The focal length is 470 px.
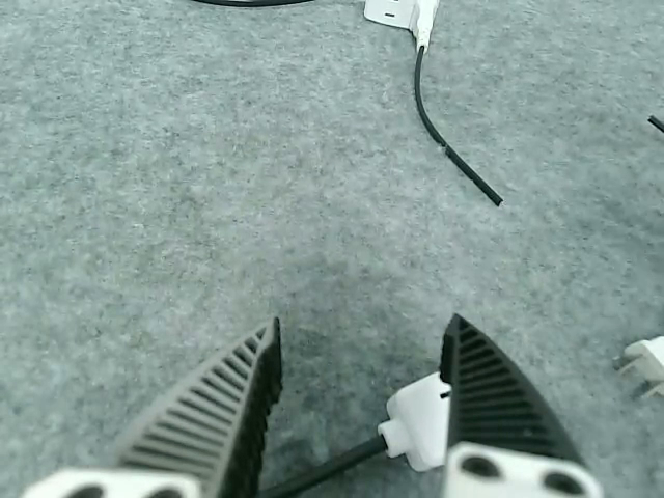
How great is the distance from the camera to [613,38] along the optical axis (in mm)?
389

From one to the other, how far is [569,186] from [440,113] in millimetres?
89

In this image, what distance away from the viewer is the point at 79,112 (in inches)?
10.08

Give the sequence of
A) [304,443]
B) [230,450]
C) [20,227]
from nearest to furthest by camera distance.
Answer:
[230,450] → [304,443] → [20,227]

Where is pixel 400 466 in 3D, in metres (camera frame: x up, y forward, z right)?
(-0.081, 0.177, 0.027)

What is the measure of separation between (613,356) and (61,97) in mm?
314

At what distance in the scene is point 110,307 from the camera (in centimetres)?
19.6

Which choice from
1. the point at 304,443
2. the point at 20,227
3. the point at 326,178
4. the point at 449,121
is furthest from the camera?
the point at 449,121

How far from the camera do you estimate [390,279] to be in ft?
0.731

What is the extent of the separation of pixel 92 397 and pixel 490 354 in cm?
14.5

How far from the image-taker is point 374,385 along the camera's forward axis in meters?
0.193

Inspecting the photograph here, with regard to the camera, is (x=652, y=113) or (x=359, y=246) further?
(x=652, y=113)

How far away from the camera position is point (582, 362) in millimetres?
213

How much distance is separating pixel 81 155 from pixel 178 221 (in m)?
0.066

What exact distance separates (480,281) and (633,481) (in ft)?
0.330

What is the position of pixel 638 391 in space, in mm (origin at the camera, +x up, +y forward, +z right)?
(-63, 209, 137)

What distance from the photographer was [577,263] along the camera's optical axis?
24.6 centimetres

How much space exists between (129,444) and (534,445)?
0.070 m

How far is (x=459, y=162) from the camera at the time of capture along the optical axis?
0.272m

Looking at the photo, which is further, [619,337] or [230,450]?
[619,337]

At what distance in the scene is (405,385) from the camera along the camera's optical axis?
0.195m

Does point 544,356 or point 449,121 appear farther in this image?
point 449,121

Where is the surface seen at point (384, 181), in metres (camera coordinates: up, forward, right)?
(0.038, 0.259, 0.030)
